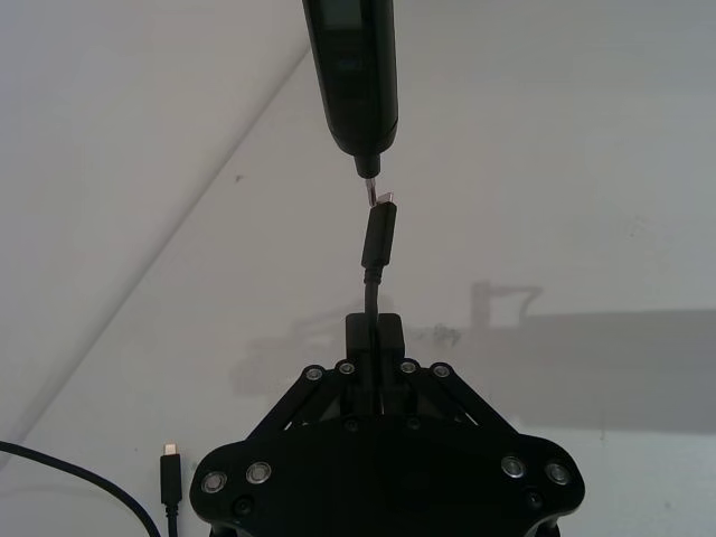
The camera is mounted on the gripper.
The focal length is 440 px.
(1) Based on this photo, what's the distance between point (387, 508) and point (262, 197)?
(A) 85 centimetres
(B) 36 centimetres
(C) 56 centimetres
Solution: B
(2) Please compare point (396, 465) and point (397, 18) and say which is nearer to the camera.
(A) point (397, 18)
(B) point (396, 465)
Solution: B
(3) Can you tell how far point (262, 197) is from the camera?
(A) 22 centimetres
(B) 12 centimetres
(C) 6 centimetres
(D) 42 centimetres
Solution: D
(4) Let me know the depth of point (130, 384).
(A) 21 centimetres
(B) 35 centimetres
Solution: B
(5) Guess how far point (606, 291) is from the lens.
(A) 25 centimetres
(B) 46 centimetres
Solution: A
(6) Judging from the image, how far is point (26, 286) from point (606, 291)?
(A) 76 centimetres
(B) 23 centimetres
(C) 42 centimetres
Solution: C
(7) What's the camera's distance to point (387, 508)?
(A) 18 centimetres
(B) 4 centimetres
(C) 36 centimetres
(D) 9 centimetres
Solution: D
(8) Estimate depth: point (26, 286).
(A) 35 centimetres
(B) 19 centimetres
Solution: A
